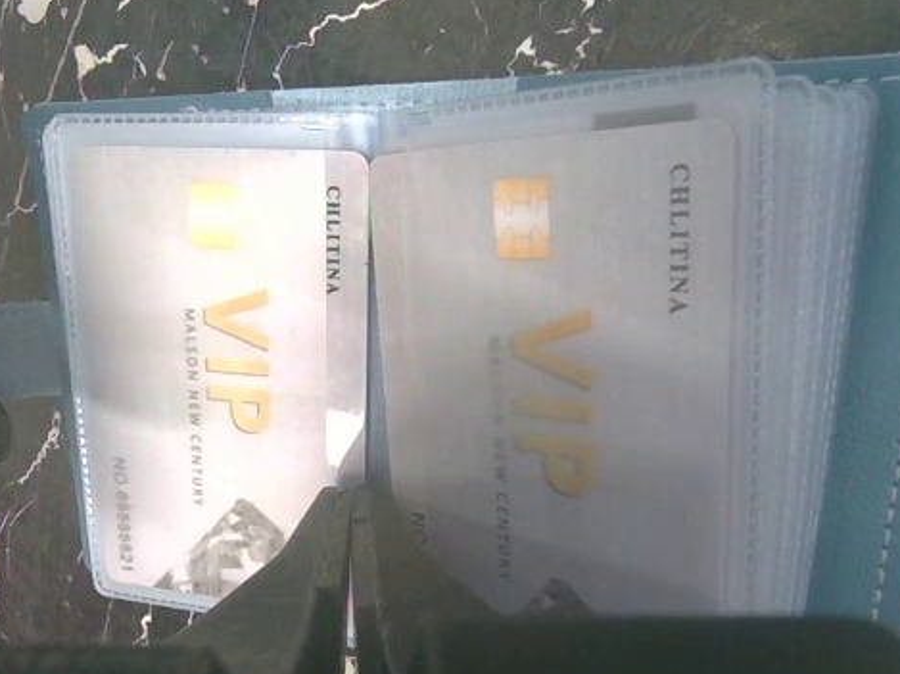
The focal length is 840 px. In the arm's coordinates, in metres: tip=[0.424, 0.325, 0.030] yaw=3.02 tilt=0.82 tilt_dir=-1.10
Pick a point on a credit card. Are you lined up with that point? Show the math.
Credit card: pixel (555, 242)
Going straight down, the gripper lands at: (348, 478)
Offset right in the image ≈ 0.044 m
Offset up in the image ≈ 0.046 m
Image right, in the arm's axes = (cos(yaw), sin(yaw)) = (cos(3.02), sin(3.02)) = (-0.993, 0.121)
Image up, in the arm's axes = (-sin(yaw), cos(yaw)) = (-0.121, -0.993)
Move = offset right × image right + offset up × image up = 0.044 × (-0.993, 0.121) + 0.046 × (-0.121, -0.993) = (-0.049, -0.040) m
Goal = tip + move = (0.424, 0.325) + (-0.049, -0.040) = (0.375, 0.285) m
Length of the move = √((-0.049)² + (-0.040)²) = 0.063 m
Lined up (within 0.02 m)? 0.063 ≥ 0.02, so no
